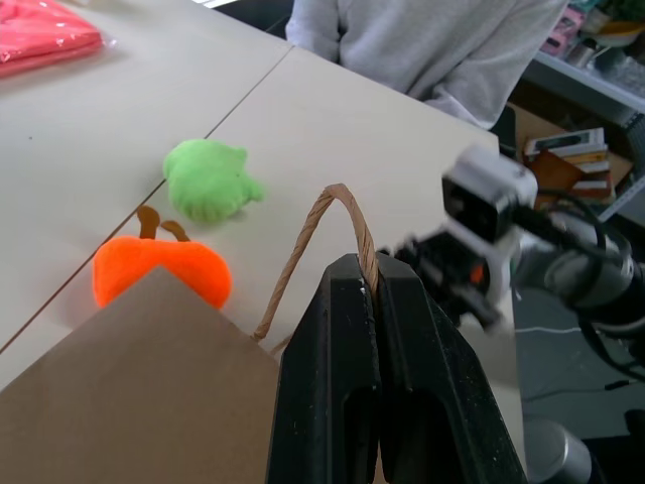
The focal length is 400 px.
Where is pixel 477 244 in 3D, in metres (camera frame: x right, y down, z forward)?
(0.103, 0.001, 0.263)

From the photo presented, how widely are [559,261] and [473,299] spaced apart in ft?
0.32

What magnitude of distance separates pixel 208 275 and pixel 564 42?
5.064 ft

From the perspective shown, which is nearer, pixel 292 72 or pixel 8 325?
pixel 8 325

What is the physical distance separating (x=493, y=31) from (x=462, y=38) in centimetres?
5.2

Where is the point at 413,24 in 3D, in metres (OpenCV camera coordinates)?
(0.163, -0.390, 0.705)

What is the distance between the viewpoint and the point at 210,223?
373 millimetres

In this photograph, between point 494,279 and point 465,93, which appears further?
point 465,93

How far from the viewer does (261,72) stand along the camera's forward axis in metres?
0.58

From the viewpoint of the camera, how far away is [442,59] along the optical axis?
738 millimetres

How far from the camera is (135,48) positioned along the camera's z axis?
516 mm

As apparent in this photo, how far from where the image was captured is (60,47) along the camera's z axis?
439 mm

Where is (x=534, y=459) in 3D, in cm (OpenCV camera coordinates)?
(23.5, 24.1, 43.3)

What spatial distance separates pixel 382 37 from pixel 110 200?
23.59 inches

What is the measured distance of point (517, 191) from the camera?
242mm

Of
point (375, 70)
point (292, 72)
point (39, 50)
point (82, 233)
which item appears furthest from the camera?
point (375, 70)

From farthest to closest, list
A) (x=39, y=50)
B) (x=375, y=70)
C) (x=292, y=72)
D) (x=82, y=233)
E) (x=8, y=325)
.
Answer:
(x=375, y=70) → (x=292, y=72) → (x=39, y=50) → (x=82, y=233) → (x=8, y=325)

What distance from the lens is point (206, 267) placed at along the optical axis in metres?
0.30

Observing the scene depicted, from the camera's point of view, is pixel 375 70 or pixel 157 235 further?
pixel 375 70

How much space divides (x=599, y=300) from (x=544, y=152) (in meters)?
1.17

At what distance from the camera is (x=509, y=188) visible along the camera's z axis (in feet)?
0.79

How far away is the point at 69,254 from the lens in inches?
12.18

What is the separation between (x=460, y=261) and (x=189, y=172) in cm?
23.3
